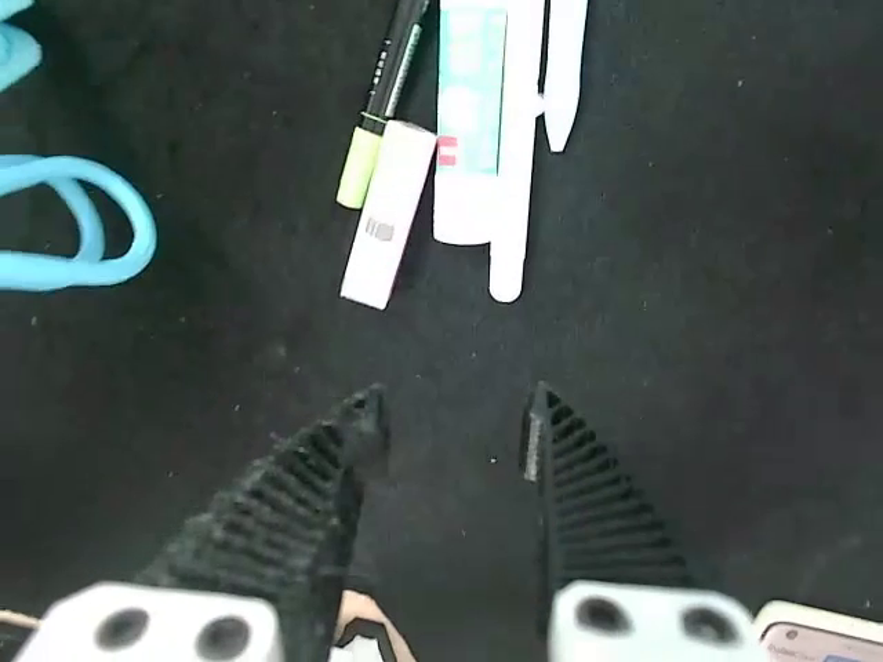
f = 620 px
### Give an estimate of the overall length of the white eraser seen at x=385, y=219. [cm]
I'd put the white eraser seen at x=385, y=219 at 6.3 centimetres.

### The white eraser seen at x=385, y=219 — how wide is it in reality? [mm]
Roughly 17 millimetres.

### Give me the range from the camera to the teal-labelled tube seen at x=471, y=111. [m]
0.202 metres, roughly.

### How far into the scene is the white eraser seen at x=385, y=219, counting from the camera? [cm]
Around 21.0 centimetres.

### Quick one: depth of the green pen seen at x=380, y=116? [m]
I'd say 0.207 metres.

